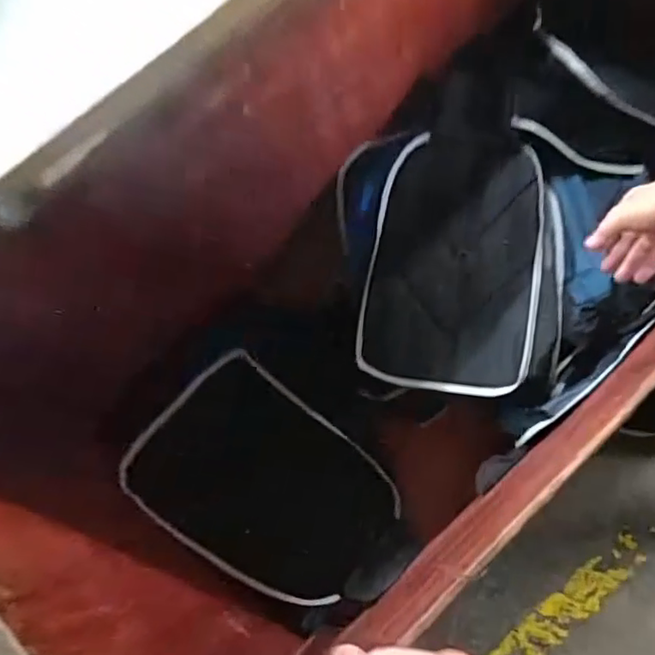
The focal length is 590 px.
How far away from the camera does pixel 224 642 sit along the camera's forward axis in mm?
925

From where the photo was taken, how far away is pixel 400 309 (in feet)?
3.38

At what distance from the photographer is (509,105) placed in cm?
94.9

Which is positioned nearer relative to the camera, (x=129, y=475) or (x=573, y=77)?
(x=573, y=77)

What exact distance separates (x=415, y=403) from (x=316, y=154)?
495mm

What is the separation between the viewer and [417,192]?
1.04 m

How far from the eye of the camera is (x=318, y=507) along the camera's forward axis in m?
1.09

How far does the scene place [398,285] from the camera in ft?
3.42

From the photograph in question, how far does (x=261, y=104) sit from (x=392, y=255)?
32.3cm

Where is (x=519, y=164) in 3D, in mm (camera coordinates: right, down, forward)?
(341, -287, 981)

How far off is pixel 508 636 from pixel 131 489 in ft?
2.44

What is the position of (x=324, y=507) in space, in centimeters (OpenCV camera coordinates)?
(1.1, 32.2, 108.9)

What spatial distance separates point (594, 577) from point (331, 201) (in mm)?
892

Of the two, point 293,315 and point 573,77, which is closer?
point 573,77

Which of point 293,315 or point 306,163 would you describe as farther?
point 293,315

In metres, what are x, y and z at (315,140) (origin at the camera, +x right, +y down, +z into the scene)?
(-0.005, -0.305, 0.995)

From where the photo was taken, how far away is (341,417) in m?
1.12

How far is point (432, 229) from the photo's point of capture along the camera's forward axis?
3.415ft

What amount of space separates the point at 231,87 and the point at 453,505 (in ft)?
2.58

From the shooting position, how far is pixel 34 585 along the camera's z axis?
0.75 meters

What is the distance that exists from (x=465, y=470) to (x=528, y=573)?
277mm
